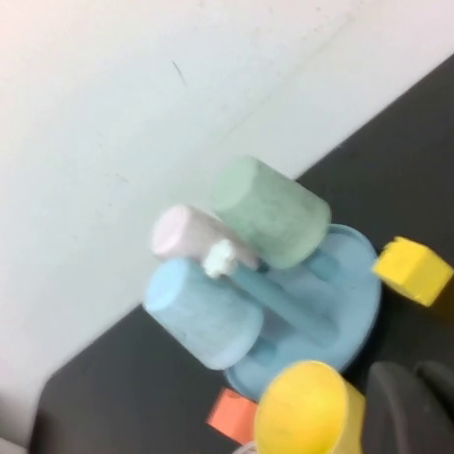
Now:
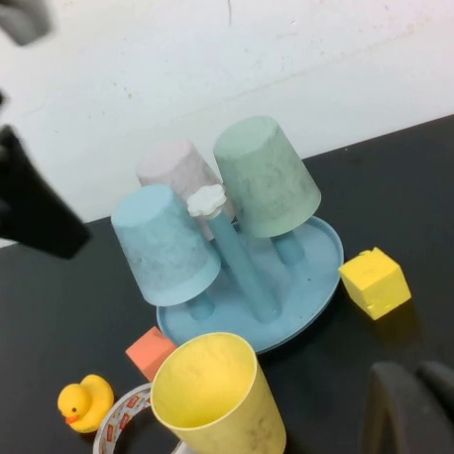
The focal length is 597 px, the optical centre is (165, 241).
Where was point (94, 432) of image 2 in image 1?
out of view
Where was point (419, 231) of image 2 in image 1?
[438, 200]
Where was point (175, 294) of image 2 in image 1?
[232, 353]
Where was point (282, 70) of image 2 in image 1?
[249, 103]
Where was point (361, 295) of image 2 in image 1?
[404, 288]
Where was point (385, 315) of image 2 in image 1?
[437, 298]
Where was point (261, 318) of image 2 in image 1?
[322, 344]
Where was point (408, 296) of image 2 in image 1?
[452, 272]
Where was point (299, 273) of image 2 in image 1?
[342, 283]
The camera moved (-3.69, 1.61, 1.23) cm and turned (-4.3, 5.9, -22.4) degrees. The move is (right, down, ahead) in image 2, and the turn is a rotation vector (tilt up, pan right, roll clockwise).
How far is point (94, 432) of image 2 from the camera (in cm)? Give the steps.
In image 1: out of view, so can't triangulate
Depth by eye ≈ 52.1 cm
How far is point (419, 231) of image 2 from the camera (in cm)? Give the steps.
In image 1: (438, 200)
Lens distortion: small
With the camera's turn undone = (438, 200) rotated by (4.3, -5.9, 22.4) degrees = (372, 250)
Parallax in x = 372 - 419 = -47 px
Pixels from centre = 372 - 165 = 207 px
Depth = (focal length × move right - pixels from centre × move ahead) / parallax = (597 × (-3.69) - 207 × 1.23) / (-47) = (-2202.93 - 254.61) / (-47) = -2457.54 / (-47) = 52.3 cm
